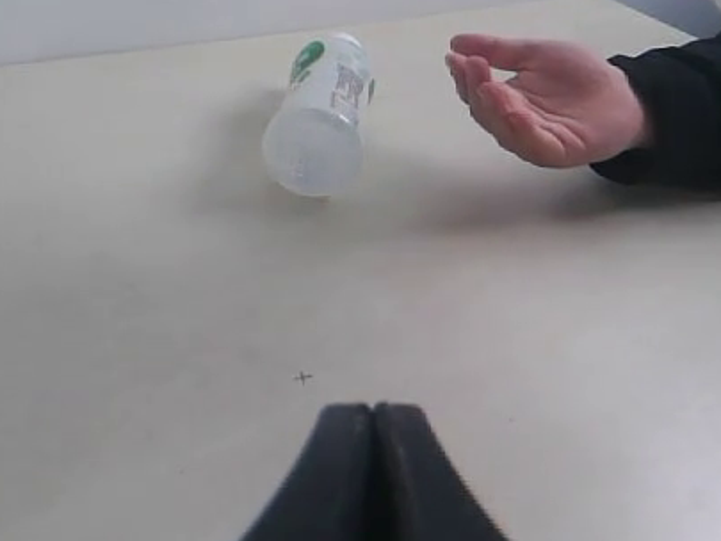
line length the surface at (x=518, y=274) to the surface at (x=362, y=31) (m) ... 0.383
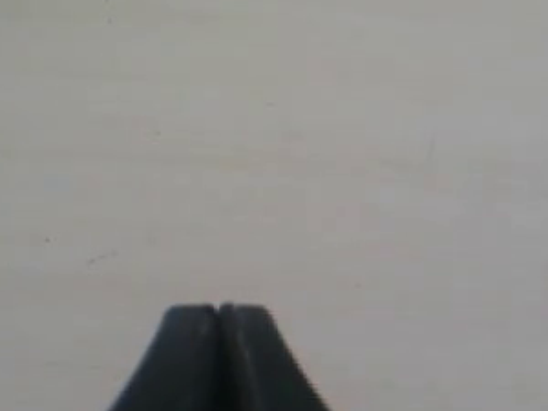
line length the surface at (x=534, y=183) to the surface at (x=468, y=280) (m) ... 0.086
